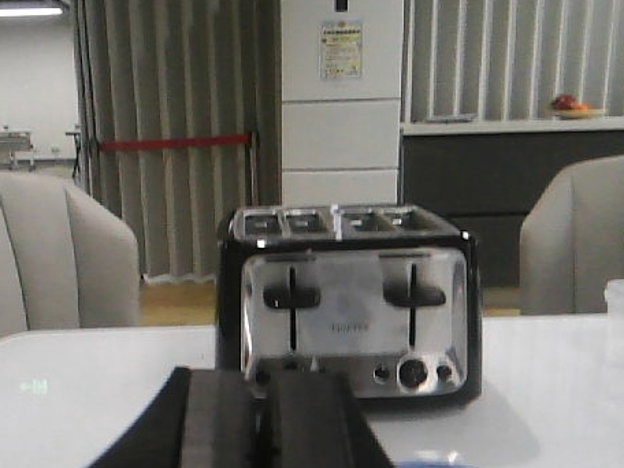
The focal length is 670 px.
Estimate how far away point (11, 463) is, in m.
0.59
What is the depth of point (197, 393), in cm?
10.7
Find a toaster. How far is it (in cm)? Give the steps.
Location: (361, 293)
Opposite edges: (218, 305), (479, 305)
Span in the image = 479 − 218 = 261 px
Actual span ≈ 25.1 cm
Depth = focal length × actual span / span in the image = 670 × 25.1 / 261 = 64.4 cm
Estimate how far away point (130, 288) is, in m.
1.71
